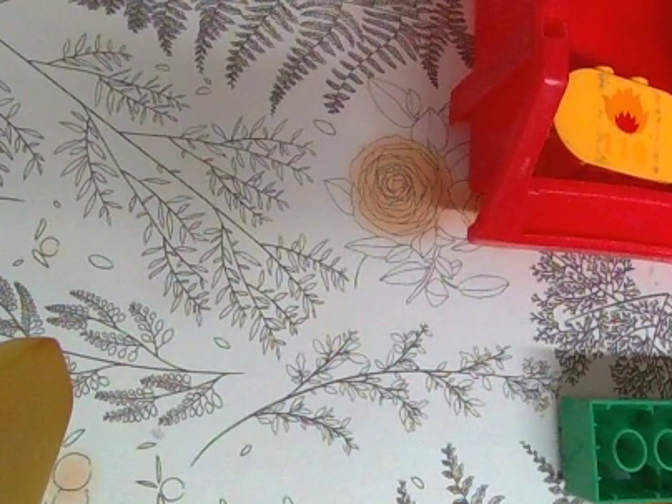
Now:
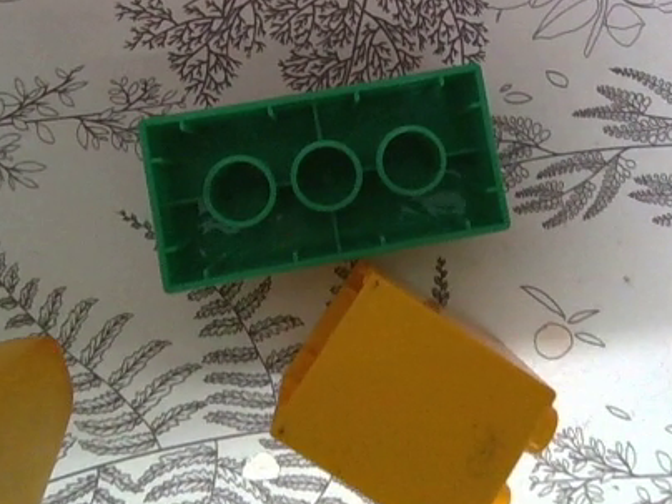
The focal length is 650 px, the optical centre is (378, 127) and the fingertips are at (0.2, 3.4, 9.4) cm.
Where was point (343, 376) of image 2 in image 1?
out of view
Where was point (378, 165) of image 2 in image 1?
out of view
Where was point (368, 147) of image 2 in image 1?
out of view
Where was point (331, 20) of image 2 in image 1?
[637, 347]
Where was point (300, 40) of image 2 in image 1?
[621, 355]
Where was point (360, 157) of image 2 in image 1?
out of view
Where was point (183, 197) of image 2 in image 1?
[598, 447]
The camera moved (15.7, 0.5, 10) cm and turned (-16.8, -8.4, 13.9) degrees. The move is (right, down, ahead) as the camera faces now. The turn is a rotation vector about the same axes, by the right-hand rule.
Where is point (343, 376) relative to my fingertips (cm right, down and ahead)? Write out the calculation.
In image 1: out of view, so can't triangulate
Estimated depth ~ 10.8 cm
Right of the camera = (x - centre x) * depth / focal length = (343 - 378) * 10.8 / 650 = -0.6 cm
Down from the camera = (y - centre y) * depth / focal length = (376 - 127) * 10.8 / 650 = 4.1 cm
From the fingertips = (right, down, depth) - fingertips = (-0.6, 4.1, 10.8) - (0.2, 3.4, 9.4) = (-0.8, 0.7, 1.4) cm
Is that point where the fingertips would close? maybe
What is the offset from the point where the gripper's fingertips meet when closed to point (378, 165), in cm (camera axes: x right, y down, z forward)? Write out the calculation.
In image 1: out of view, so can't triangulate
Estimated depth ~ 12.0 cm
Right of the camera = (x - centre x) * depth / focal length = (378 - 378) * 12.0 / 650 = 0.0 cm
Down from the camera = (y - centre y) * depth / focal length = (165 - 127) * 12.0 / 650 = 0.7 cm
From the fingertips = (right, down, depth) - fingertips = (0.0, 0.7, 12.0) - (0.2, 3.4, 9.4) = (-0.2, -2.7, 2.6) cm
Is that point where the fingertips would close? no
